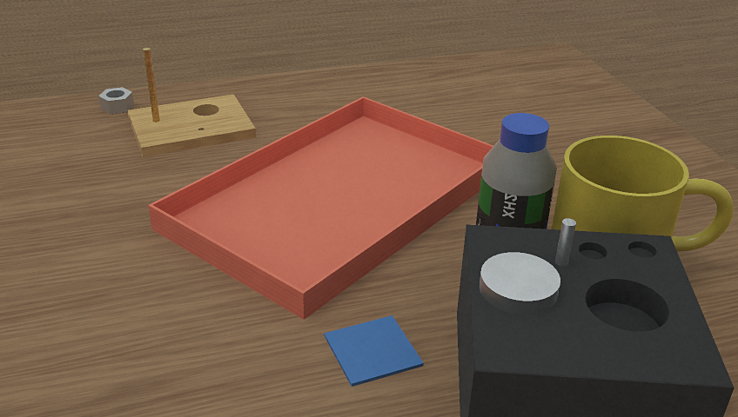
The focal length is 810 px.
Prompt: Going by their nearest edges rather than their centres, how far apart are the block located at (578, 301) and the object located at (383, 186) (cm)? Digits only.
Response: 7

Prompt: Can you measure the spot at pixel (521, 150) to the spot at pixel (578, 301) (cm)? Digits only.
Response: 13

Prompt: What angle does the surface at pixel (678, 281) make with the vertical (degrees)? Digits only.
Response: 90

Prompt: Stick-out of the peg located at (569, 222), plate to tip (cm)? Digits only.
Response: 3

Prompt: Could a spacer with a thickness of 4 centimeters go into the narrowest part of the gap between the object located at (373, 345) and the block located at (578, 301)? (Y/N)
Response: N

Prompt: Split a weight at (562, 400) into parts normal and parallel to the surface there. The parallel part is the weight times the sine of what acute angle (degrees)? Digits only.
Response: 90

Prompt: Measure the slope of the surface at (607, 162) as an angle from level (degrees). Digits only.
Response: 90

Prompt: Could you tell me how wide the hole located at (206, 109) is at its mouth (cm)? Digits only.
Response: 2

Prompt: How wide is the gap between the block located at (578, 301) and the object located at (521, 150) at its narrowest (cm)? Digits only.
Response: 5

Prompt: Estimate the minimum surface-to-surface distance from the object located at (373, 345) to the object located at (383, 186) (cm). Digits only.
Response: 2

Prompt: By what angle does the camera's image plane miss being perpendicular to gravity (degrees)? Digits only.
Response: 57

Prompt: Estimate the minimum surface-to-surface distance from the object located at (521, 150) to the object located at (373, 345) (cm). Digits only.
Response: 9

